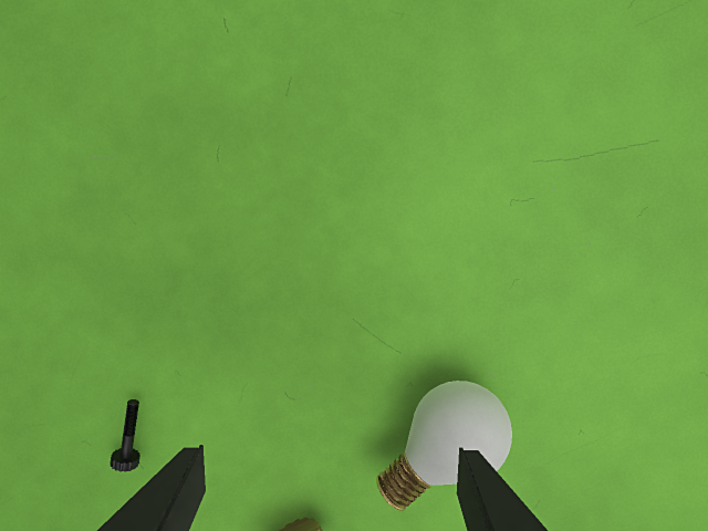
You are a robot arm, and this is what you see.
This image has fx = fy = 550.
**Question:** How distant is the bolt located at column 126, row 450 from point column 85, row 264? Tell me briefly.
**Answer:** Roughly 0.066 m.

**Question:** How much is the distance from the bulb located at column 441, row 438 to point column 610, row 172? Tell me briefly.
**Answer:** Looks like 0.098 m.

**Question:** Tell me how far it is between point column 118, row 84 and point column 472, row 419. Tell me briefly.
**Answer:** It's about 0.149 m.

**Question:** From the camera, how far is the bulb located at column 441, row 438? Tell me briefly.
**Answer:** That's 0.164 m.

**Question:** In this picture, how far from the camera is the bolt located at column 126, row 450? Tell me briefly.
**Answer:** Estimated at 0.193 m.

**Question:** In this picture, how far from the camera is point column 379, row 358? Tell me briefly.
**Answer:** 0.189 m.

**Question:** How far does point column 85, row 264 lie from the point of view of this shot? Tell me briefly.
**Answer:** Maybe 0.185 m.

